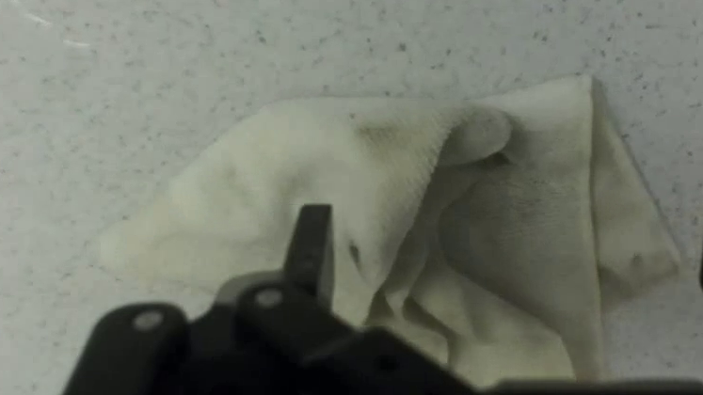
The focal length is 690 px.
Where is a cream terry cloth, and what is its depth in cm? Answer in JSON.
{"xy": [486, 195], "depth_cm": 26.0}
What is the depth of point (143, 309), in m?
0.108
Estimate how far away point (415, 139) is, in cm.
20.8
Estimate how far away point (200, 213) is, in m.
0.246
